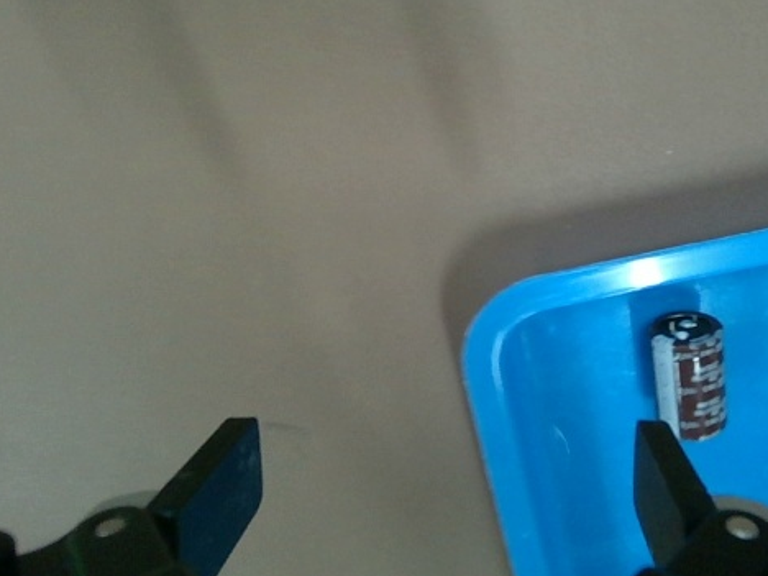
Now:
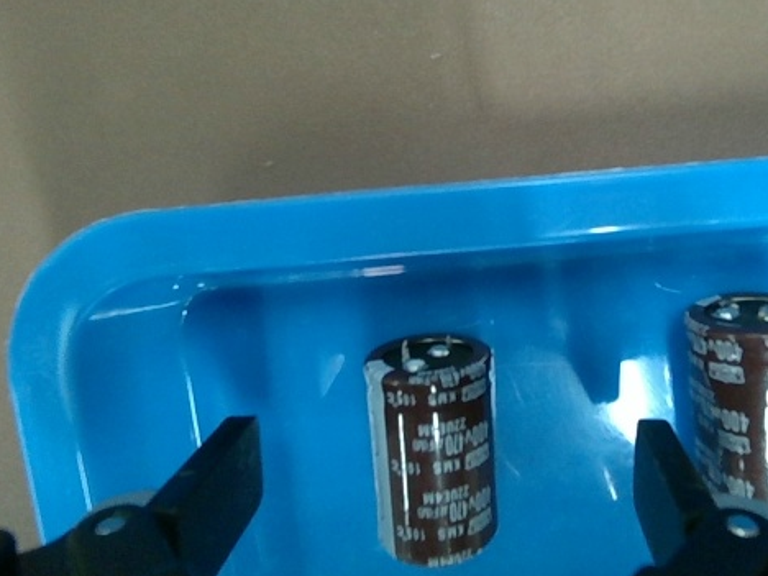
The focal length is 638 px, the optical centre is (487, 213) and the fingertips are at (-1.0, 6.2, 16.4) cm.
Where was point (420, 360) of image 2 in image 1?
[684, 331]
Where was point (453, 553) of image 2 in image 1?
[712, 432]
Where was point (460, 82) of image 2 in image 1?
[685, 166]
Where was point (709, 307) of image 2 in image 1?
out of view
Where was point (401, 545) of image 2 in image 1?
[683, 432]
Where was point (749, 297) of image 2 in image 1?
out of view
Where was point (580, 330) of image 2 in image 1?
[762, 301]
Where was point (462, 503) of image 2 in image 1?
[716, 406]
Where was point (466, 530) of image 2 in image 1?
[718, 420]
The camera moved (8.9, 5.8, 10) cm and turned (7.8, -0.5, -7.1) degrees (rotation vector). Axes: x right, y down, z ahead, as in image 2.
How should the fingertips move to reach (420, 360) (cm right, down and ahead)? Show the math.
Match in image 1: (684, 331)
Lens distortion: small
Corrected for the turn = (684, 331) rotated by (-7.8, 0.5, 7.1) degrees = (675, 449)
Disparity in x = 675 - 420 = 255 px
Pixels from centre = 675 - 487 = 188 px
Depth = (focal length × move right - pixels from centre × move ahead) / disparity = (638 × 8.9 - 188 × 10) / 255 = (5678.2 - 1880) / 255 = 3798.2 / 255 = 14.9 cm
Right of the camera = (x - centre x) × depth / focal length = (420 - 487) × 14.9 / 638 = -1.6 cm
Down from the camera = (y - centre y) × depth / focal length = (360 - 213) × 14.9 / 638 = 3.4 cm
Offset = (right, down, depth) - fingertips = (-1.6, 3.4, 14.9) - (-1.0, 6.2, 16.4) = (-0.6, -2.8, -1.5) cm
Between the fingers? no
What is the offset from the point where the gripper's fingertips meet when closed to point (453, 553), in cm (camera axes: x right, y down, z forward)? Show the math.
Match in image 1: (712, 432)
Lens distortion: small
Corrected for the turn = (712, 432) rotated by (-7.8, 0.5, 7.1) degrees = (696, 564)
Disparity in x = 696 - 453 = 243 px
Pixels from centre = 696 - 487 = 209 px
Depth = (focal length × move right - pixels from centre × move ahead) / disparity = (638 × 8.9 - 209 × 10) / 243 = (5678.2 - 2090) / 243 = 3588.2 / 243 = 14.8 cm
Right of the camera = (x - centre x) × depth / focal length = (453 - 487) × 14.8 / 638 = -0.8 cm
Down from the camera = (y - centre y) × depth / focal length = (553 - 213) × 14.8 / 638 = 7.9 cm
Offset = (right, down, depth) - fingertips = (-0.8, 7.9, 14.8) - (-1.0, 6.2, 16.4) = (0.2, 1.7, -1.6) cm
Between the fingers? maybe
